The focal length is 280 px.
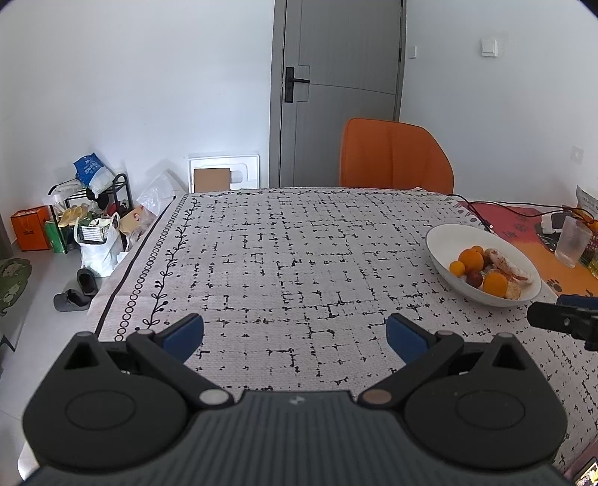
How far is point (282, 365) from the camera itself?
0.238 meters

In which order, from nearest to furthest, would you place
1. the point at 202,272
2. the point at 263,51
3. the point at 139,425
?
the point at 139,425
the point at 202,272
the point at 263,51

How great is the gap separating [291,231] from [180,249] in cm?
17.7

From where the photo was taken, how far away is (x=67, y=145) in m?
1.371

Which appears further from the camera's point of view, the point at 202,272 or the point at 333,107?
the point at 333,107

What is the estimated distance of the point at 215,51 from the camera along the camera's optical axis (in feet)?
4.312

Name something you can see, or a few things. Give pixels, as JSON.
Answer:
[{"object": "clear plastic cup", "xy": [572, 241]}, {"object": "rack", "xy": [55, 217]}]

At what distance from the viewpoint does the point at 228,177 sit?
170.9 centimetres

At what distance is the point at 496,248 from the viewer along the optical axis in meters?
0.392

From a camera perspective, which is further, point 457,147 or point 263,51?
point 263,51

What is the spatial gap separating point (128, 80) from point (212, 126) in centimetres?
68.4

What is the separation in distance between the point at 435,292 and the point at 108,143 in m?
2.001

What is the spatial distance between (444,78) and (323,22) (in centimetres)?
81.6

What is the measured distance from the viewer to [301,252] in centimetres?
39.3

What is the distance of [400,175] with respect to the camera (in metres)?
0.921

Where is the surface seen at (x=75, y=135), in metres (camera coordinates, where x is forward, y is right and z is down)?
(1.359, -1.541, -0.794)

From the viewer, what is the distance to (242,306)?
0.301 meters

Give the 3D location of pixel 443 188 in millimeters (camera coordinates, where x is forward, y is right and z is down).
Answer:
(888, 531, -219)
